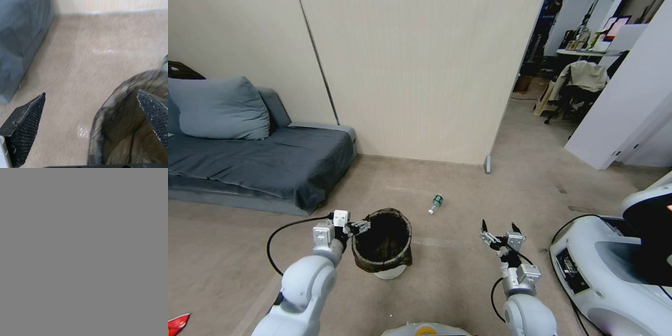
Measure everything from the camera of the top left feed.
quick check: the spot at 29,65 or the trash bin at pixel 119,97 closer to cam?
trash bin at pixel 119,97
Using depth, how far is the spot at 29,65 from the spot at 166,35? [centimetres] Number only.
91.3
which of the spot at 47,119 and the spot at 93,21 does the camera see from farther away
spot at 93,21
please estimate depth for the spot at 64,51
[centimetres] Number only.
79.1
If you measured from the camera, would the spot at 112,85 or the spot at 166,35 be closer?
spot at 112,85
